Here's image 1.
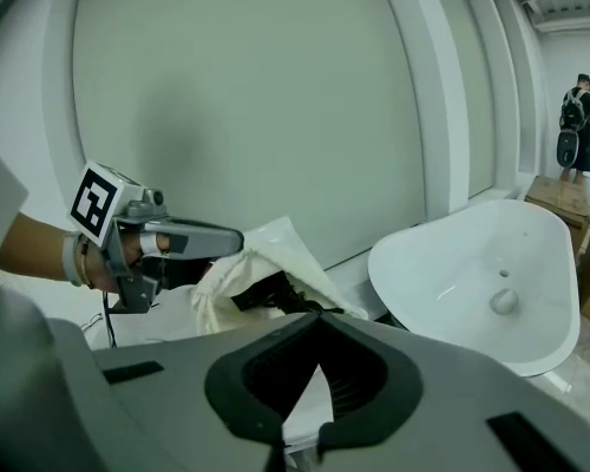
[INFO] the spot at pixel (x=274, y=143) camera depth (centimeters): 63.6
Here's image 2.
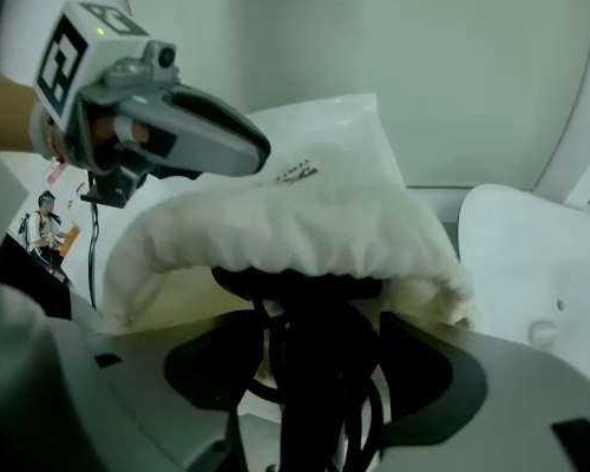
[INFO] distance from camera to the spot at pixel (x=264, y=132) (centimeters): 41.6
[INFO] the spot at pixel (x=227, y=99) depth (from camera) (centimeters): 50.3
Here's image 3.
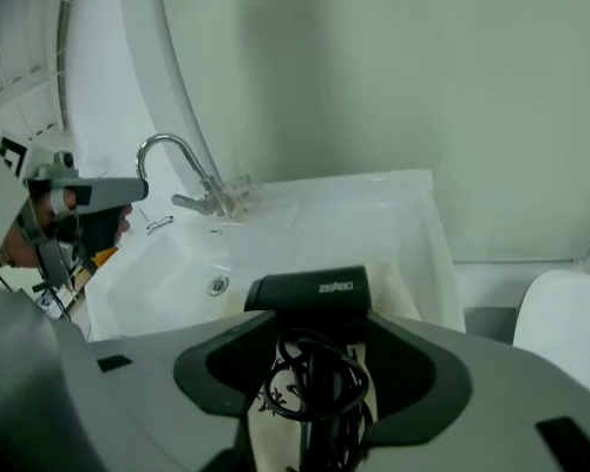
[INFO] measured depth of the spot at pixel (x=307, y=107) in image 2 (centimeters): 36.7
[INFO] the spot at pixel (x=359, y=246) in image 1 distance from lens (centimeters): 91.3
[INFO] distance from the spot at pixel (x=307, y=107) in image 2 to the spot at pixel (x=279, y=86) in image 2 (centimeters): 17.8
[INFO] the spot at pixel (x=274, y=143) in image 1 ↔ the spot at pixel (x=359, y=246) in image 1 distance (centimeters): 65.5
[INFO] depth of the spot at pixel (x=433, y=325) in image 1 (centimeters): 67.7
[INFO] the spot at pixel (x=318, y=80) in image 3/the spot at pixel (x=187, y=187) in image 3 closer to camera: spot at pixel (x=318, y=80) in image 3
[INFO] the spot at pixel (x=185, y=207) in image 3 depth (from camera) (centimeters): 40.5
